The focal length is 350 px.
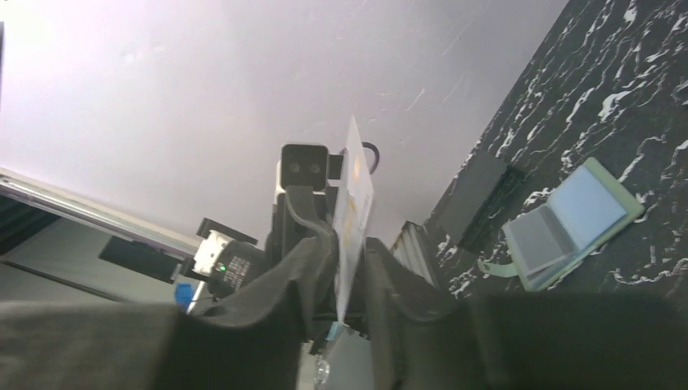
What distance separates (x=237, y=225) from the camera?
86.7 cm

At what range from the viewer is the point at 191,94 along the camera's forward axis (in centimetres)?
73.2

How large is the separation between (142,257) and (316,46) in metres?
0.714

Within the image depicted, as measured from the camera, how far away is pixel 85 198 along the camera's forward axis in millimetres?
840

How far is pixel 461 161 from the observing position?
797mm

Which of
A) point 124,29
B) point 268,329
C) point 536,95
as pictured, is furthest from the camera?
point 124,29

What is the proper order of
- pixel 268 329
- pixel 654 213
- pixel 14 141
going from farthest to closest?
pixel 14 141 → pixel 654 213 → pixel 268 329

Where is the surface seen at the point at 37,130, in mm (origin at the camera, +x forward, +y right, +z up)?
(766, -676, 150)

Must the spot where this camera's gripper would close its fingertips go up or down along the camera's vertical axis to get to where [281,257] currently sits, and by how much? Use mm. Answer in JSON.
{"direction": "down", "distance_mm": 26}

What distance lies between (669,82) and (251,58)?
0.646 m

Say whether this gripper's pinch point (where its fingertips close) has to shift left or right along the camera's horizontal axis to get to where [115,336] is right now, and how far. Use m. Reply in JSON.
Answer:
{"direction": "left", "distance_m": 0.019}

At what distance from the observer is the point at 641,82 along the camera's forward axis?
40.9cm

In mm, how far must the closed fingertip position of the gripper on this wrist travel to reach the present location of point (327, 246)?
31

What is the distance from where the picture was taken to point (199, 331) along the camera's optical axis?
4.1 cm

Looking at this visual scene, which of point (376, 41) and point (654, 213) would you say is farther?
point (376, 41)

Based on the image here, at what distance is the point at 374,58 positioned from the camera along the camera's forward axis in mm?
703

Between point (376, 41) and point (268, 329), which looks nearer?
point (268, 329)

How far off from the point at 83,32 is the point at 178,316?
875mm

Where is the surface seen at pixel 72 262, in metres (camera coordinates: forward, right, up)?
(2.910, -2.276, -0.537)

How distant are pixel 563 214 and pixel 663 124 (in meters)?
0.133

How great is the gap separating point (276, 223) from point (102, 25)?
0.676 m

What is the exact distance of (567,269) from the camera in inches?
15.73

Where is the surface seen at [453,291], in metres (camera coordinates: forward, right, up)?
(0.591, 0.184, -0.156)

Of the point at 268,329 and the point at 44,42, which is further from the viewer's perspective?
the point at 44,42

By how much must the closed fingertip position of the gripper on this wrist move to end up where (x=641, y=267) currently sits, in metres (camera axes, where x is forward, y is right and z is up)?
(0.178, 0.281, -0.046)

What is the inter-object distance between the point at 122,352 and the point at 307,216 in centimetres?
20.7

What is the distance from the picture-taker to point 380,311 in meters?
0.095
